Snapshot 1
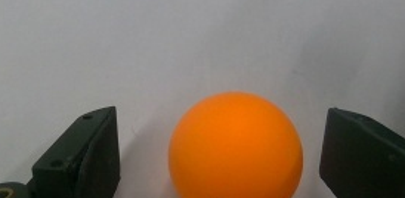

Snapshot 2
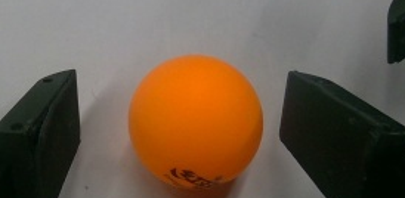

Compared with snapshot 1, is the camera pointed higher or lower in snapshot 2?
lower
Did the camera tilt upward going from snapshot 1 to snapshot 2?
no
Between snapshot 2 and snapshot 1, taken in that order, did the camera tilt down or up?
up
